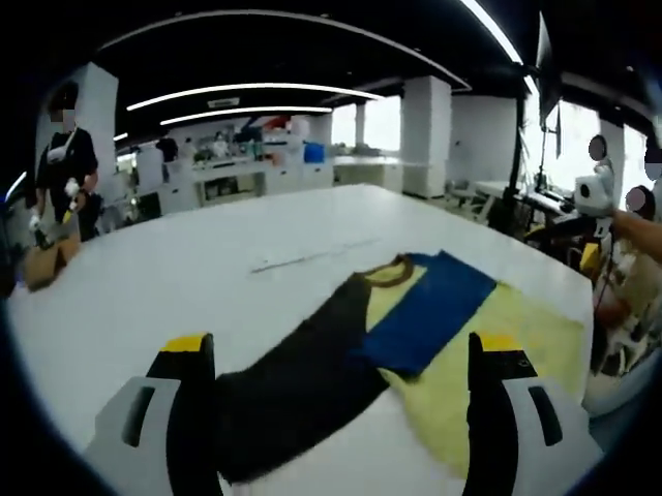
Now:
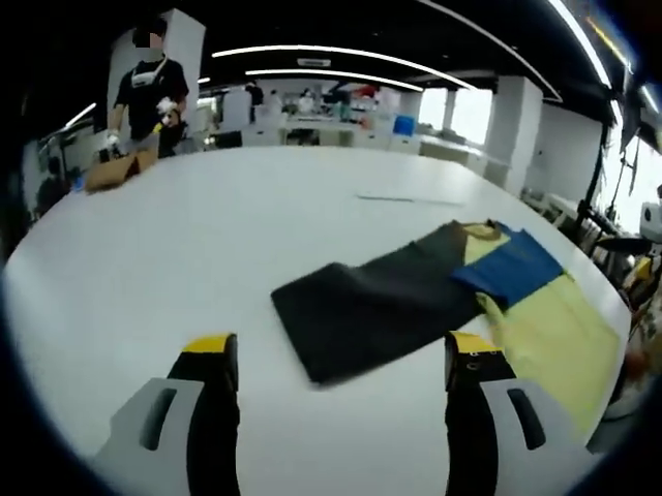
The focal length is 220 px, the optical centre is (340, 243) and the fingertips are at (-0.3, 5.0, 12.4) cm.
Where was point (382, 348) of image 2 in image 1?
[289, 444]
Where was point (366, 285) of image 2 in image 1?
[255, 391]
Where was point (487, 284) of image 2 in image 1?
[391, 352]
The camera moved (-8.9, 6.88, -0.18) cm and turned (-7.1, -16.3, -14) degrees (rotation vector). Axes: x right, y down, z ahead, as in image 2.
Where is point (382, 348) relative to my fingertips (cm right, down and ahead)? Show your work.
Match in image 1: (289, 444)
Lens distortion: too large to triangulate
Estimated depth: about 17.0 cm
Right of the camera: about 3.6 cm
Down from the camera: about 9.0 cm
Offset = (right, down, depth) - fingertips = (3.6, 9.0, 17.0) - (-0.3, 5.0, 12.4) = (3.9, 4.0, 4.6) cm
Between the fingers? no
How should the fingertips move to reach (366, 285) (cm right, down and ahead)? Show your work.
Match in image 1: (255, 391)
Lens distortion: too large to triangulate
Estimated depth: about 22.4 cm
Right of the camera = (x - centre x) * depth / focal length = (366 - 340) * 22.4 / 220 = 2.6 cm
Down from the camera = (y - centre y) * depth / focal length = (285 - 243) * 22.4 / 220 = 4.3 cm
Offset = (right, down, depth) - fingertips = (2.6, 4.3, 22.4) - (-0.3, 5.0, 12.4) = (2.9, -0.7, 10.0) cm
Between the fingers? no
